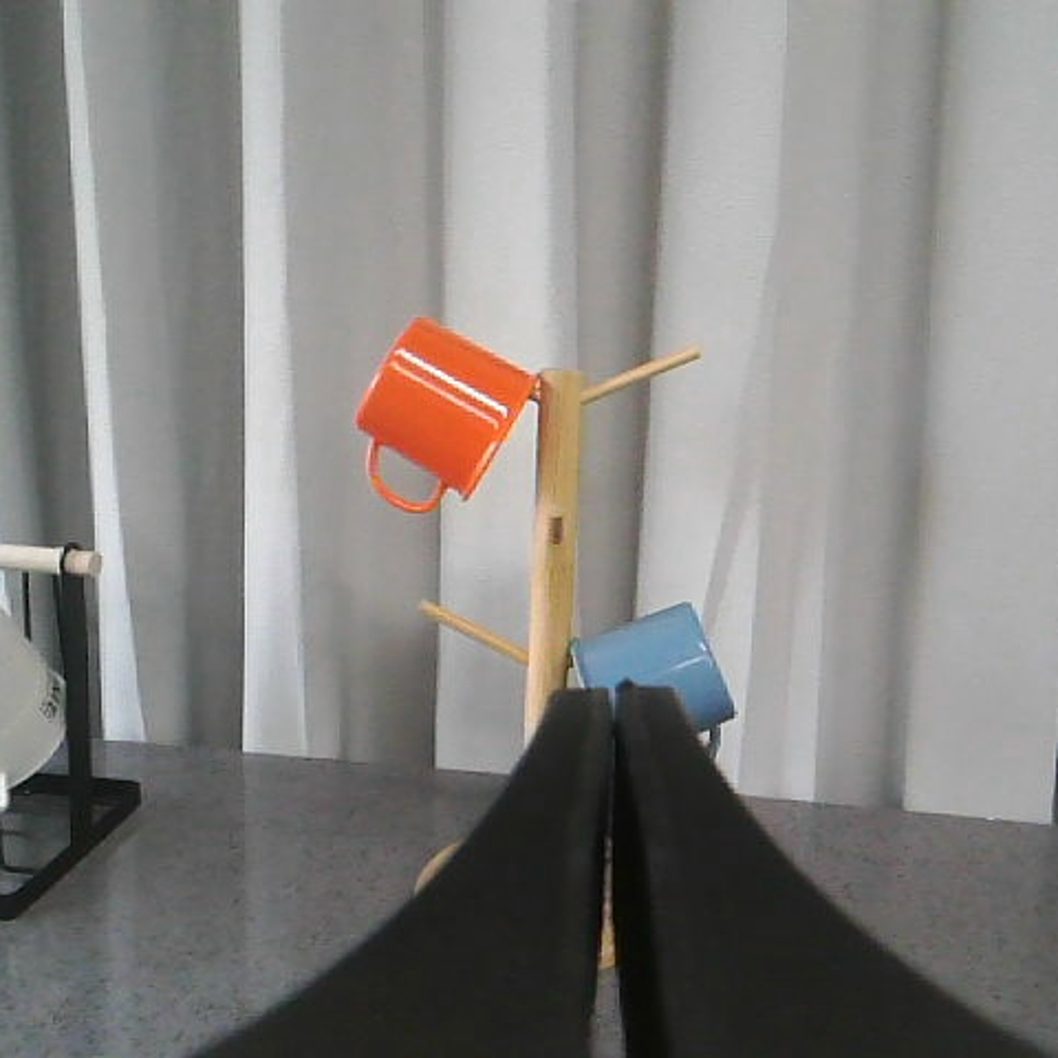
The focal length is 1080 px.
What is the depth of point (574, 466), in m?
0.527
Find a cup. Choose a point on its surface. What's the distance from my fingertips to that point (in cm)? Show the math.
Where the fingertips would meet: pixel (635, 801), depth ≈ 11.7 cm
Cup: pixel (446, 397), depth ≈ 49.7 cm
Ahead = object depth − fingertip depth = 49.7 − 11.7 = 38.0 cm
Right of the fingertips ≈ -7.7 cm
Down from the fingertips ≈ -8.0 cm
Straight-line distance = √(ahead² + right² + down²) = √(38.0² + (-7.7)² + (-8.0)²) = 39.6 cm
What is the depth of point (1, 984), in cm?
49.9
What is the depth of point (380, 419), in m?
0.508
